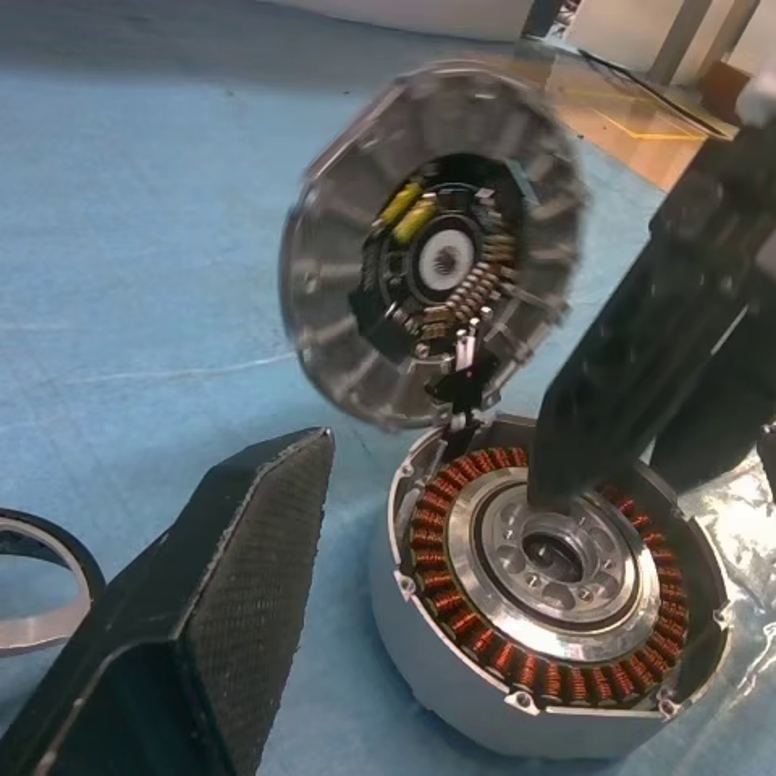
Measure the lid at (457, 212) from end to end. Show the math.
Actual span ≈ 8.9 cm
Endpoints: (322, 391), (543, 101)
Span in the image = √((543 − 322)² + (391 − 101)²) = 365 px
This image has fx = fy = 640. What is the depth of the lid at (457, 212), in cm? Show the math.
Depth = focal length × actual span / span in the image = 640 × 8.9 / 365 = 15.6 cm
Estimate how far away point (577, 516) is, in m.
0.176
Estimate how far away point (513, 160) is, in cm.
16.0
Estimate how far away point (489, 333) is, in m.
0.180
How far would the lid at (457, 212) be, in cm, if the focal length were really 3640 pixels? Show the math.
Depth = focal length × actual span / span in the image = 3640 × 8.9 / 365 = 88.8 cm
